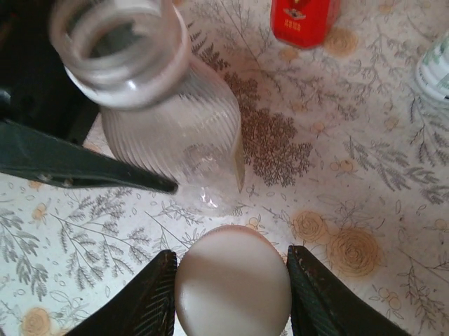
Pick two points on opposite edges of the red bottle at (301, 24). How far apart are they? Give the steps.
Physical size: about 6.3 cm
Opposite edges: (271, 24), (332, 24)
Size in pixels = 332 - 271 = 61 px
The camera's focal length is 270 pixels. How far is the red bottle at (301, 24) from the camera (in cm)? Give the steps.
Depth = focal length * physical size / size in pixels = 270 * 6.3 / 61 = 27.9 cm
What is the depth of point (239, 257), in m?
0.09
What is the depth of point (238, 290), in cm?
8.5
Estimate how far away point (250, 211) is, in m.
0.25
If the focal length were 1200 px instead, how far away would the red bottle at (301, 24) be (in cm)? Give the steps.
Depth = focal length * physical size / size in pixels = 1200 * 6.3 / 61 = 123.9 cm
